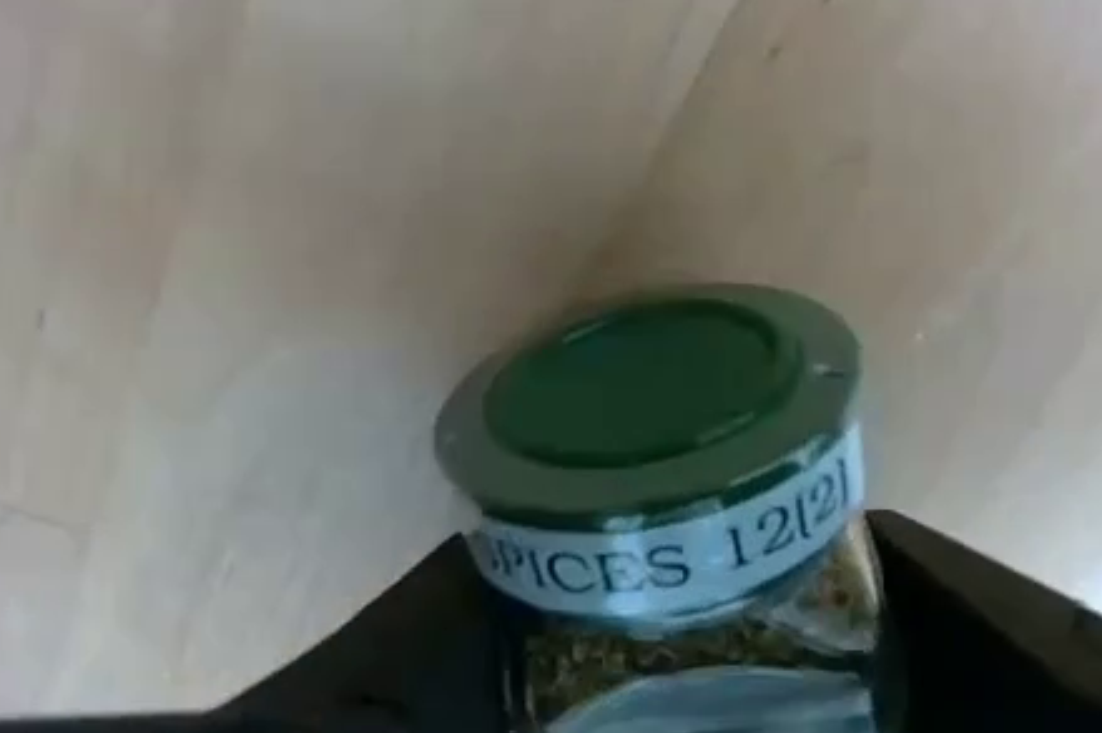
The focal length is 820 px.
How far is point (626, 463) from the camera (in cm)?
7.5
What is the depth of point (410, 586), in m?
0.080
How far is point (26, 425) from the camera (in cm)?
11.1
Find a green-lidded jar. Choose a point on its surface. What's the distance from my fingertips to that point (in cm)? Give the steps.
Where the fingertips would meet: at (683, 542), depth: about 10.9 cm
Green-lidded jar: at (648, 450), depth: about 7.5 cm
Forward = object depth - fingertip depth = 7.5 - 10.9 = -3.4 cm
Right of the fingertips: about -0.7 cm
Down from the fingertips: about -1.4 cm
Distance = sqrt(forward^2 + right^2 + down^2) = sqrt((-3.4)^2 + (-0.7)^2 + (-1.4)^2) = 3.7 cm
